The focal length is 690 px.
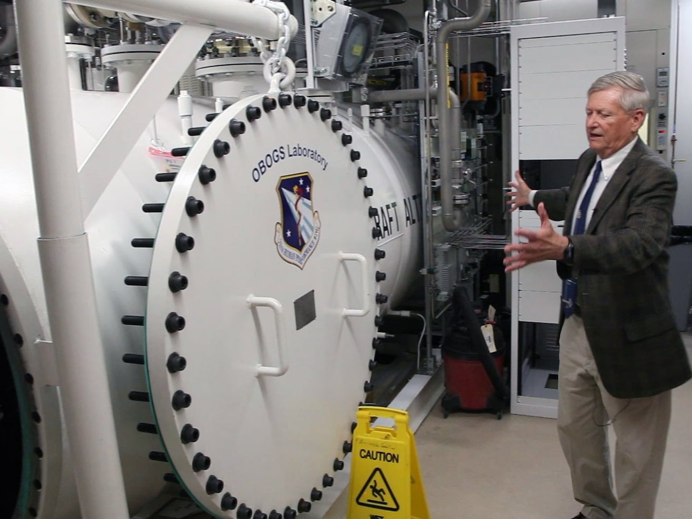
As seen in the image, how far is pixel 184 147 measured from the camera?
5.37ft

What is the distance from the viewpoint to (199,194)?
145 cm

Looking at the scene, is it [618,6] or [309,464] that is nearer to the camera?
[309,464]

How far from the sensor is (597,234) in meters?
2.14

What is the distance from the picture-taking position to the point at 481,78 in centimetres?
417

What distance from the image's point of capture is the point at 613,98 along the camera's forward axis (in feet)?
6.82

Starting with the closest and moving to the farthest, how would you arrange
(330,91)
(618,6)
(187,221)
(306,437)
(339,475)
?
(187,221), (306,437), (339,475), (330,91), (618,6)

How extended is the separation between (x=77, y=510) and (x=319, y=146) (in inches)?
45.1

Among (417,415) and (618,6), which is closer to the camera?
(417,415)

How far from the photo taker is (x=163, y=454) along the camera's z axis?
5.01ft

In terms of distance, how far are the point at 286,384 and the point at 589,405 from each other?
1135mm

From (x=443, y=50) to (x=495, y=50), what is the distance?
1790 mm

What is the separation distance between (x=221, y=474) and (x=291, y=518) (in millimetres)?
387

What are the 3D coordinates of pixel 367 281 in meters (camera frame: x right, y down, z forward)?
(0.07, 0.07, 2.15)

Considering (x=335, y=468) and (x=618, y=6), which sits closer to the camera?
(x=335, y=468)

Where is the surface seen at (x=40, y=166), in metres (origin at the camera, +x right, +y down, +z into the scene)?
(-0.45, -0.14, 1.01)

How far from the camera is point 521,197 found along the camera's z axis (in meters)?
2.68

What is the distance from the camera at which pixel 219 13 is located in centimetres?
155

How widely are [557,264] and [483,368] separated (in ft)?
4.09

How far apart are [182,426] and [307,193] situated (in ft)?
2.55

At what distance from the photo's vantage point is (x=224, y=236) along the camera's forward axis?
1.54 metres

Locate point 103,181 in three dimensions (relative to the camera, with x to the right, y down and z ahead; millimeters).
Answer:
(-434, -140, 1218)

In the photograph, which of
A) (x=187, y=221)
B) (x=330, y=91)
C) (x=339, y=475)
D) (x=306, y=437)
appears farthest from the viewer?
(x=330, y=91)
